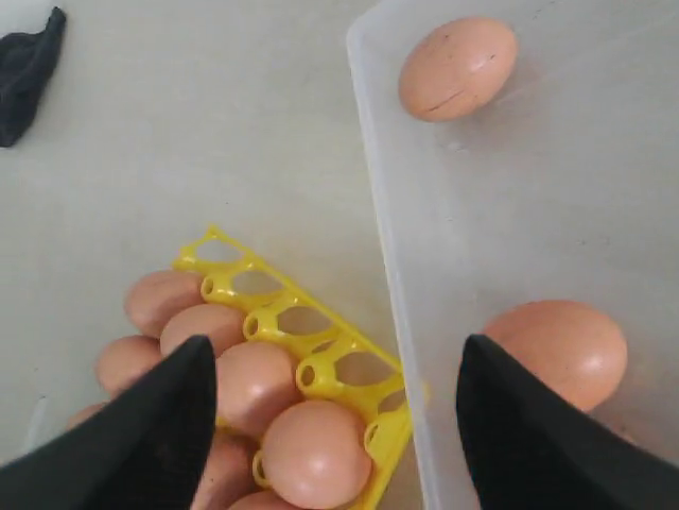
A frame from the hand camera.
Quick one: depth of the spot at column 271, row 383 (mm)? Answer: The spot at column 271, row 383 sits about 247mm away.
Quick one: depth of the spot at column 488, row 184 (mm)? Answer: The spot at column 488, row 184 sits about 262mm away.
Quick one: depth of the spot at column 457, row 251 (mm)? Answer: The spot at column 457, row 251 sits about 264mm away.
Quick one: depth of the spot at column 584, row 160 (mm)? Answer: The spot at column 584, row 160 sits about 234mm away.
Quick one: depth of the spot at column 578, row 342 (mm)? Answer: The spot at column 578, row 342 sits about 179mm away.
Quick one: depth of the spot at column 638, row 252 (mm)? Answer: The spot at column 638, row 252 sits about 211mm away.
